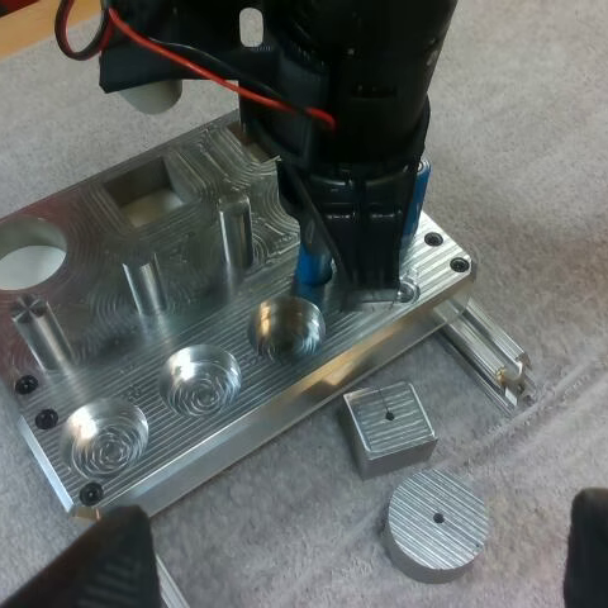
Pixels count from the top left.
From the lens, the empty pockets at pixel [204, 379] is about 0.38 m away.
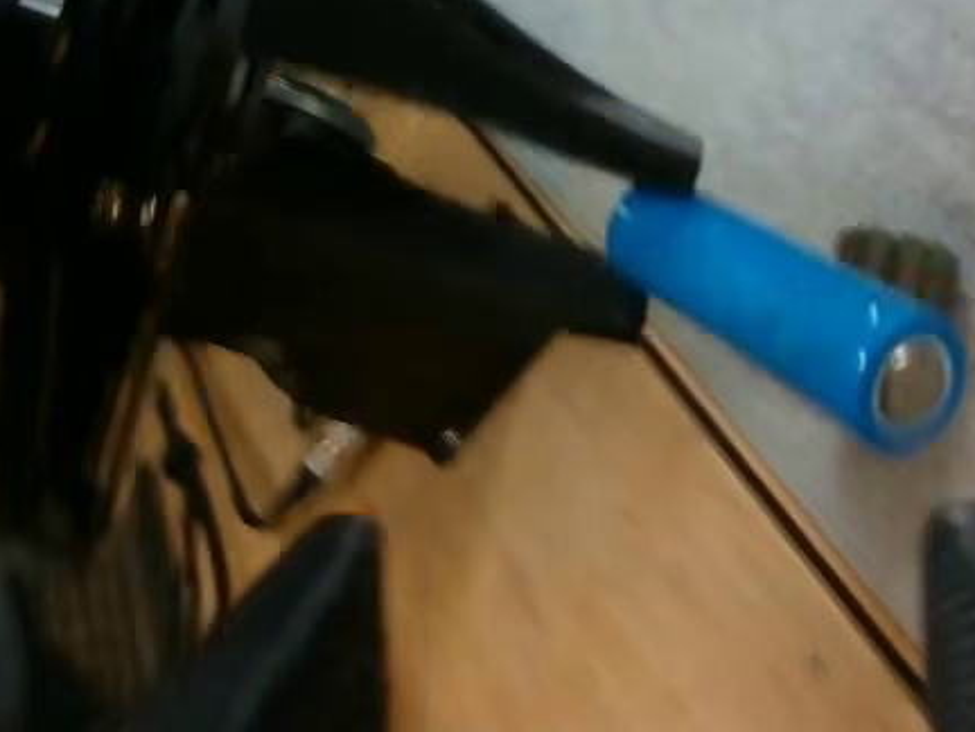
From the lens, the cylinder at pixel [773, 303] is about 0.18 m away.
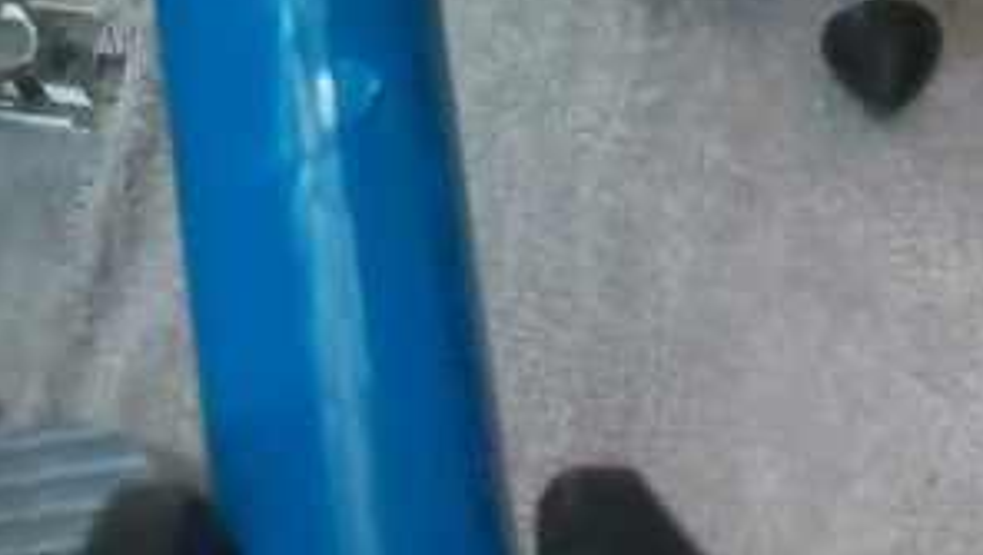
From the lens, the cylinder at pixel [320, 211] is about 0.10 m away.
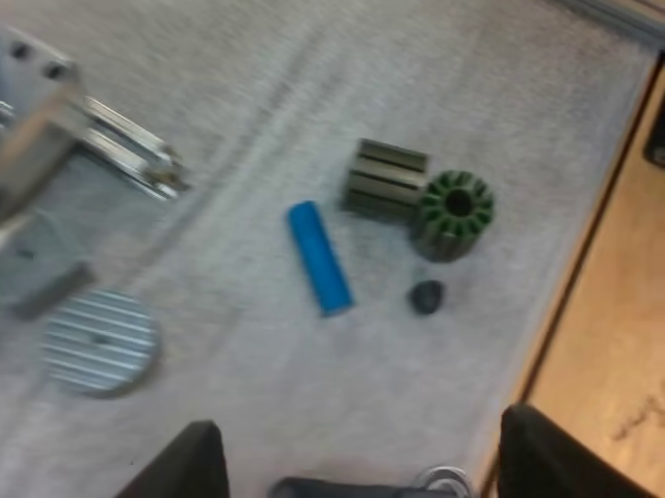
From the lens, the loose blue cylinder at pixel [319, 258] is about 0.34 m away.
